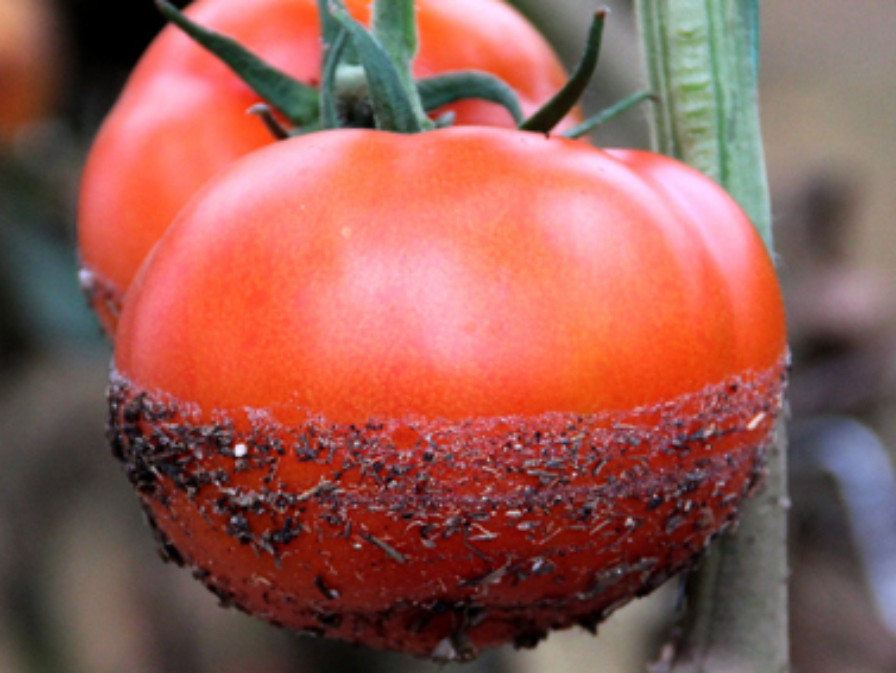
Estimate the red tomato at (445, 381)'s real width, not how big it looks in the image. 7.8 cm
